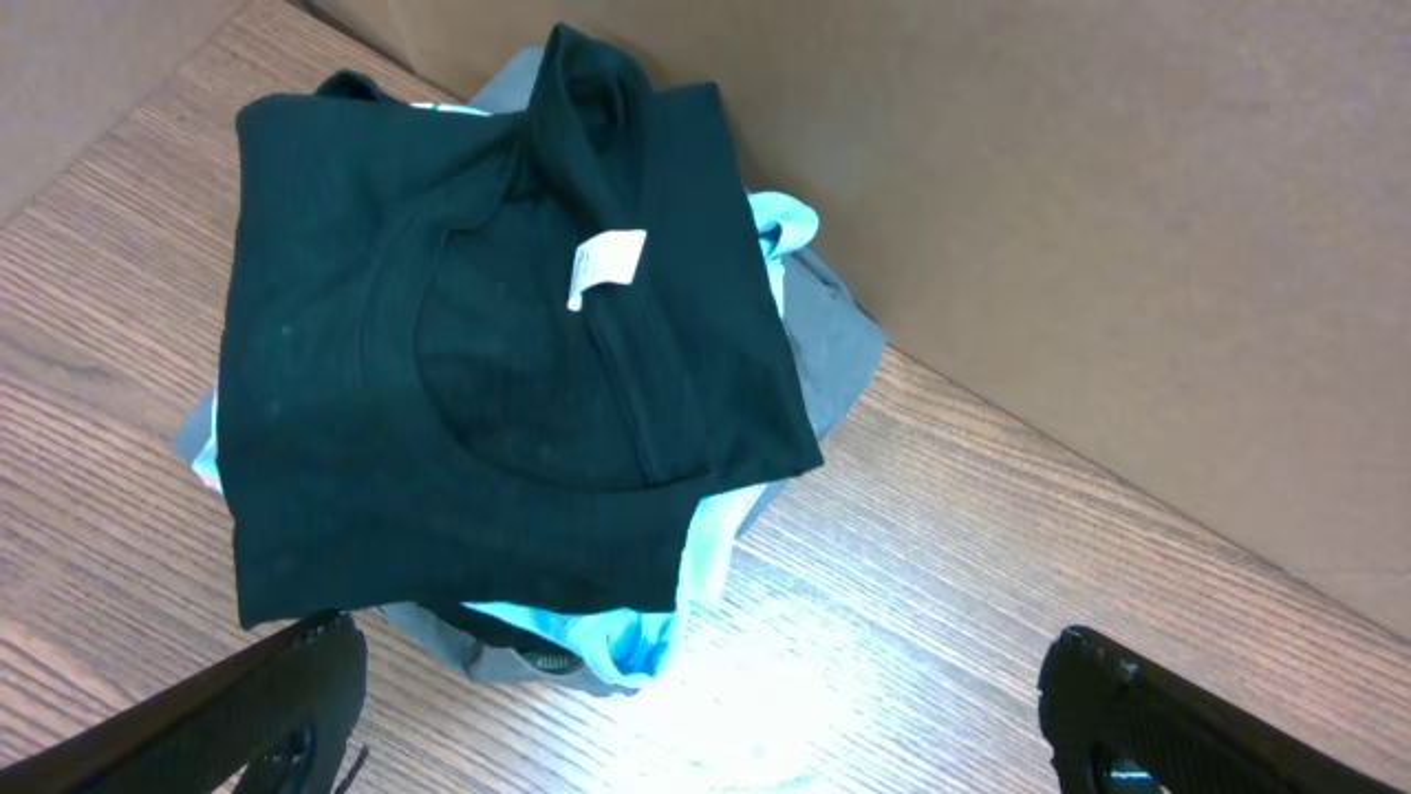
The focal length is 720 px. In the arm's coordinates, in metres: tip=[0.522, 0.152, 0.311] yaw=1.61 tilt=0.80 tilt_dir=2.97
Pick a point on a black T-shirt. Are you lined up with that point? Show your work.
Black T-shirt: pixel (481, 440)
Spot straight below the gripper: (603, 643)
Offset right in the image ≈ -0.049 m
Offset up in the image ≈ 0.070 m
Image right, in the arm's axes = (cos(yaw), sin(yaw)) = (cos(1.61), sin(1.61)) = (-0.039, 0.999)
Image up, in the arm's axes = (-sin(yaw), cos(yaw)) = (-0.999, -0.039)
Move = offset right · image right + offset up · image up = -0.049 · (-0.039, 0.999) + 0.070 · (-0.999, -0.039) = (-0.068, -0.052) m
Target = tip + move = (0.522, 0.152) + (-0.068, -0.052) = (0.454, 0.100) m
Distance to move = √((-0.068)² + (-0.052)²) = 0.086 m
Lined up (within 0.02 m)? 0.086 ≥ 0.02, so no
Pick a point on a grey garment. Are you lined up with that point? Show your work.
Grey garment: pixel (492, 664)
Spot straight below the gripper: (603, 643)
Offset right in the image ≈ -0.043 m
Offset up in the image ≈ -0.009 m
Image right, in the arm's axes = (cos(yaw), sin(yaw)) = (cos(1.61), sin(1.61)) = (-0.039, 0.999)
Image up, in the arm's axes = (-sin(yaw), cos(yaw)) = (-0.999, -0.039)
Move = offset right · image right + offset up · image up = -0.043 · (-0.039, 0.999) + (-0.009) · (-0.999, -0.039) = (0.011, -0.043) m
Target = tip + move = (0.522, 0.152) + (0.011, -0.043) = (0.533, 0.109) m
Distance to move = √(0.011² + (-0.043)²) = 0.044 m
Lined up (within 0.02 m)? 0.044 ≥ 0.02, so no
